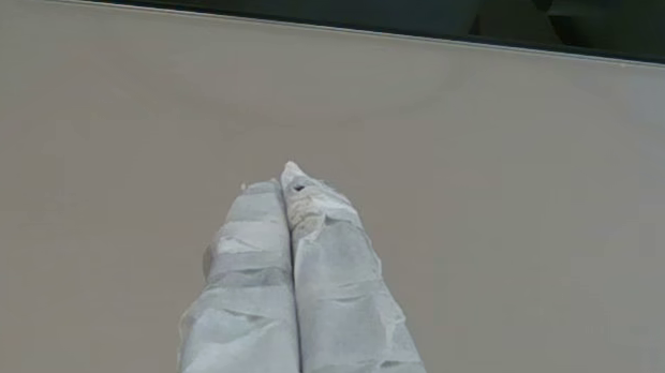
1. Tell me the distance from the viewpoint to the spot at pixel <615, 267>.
I'd estimate 0.249 m.
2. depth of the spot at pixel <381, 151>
The depth is 0.268 m.
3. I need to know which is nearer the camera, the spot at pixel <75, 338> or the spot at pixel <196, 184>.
The spot at pixel <75, 338> is nearer the lens.
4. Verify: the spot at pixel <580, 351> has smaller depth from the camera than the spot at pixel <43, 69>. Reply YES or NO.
YES
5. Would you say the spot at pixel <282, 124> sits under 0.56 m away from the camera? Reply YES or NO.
YES
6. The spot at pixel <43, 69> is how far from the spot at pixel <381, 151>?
0.139 m or so.
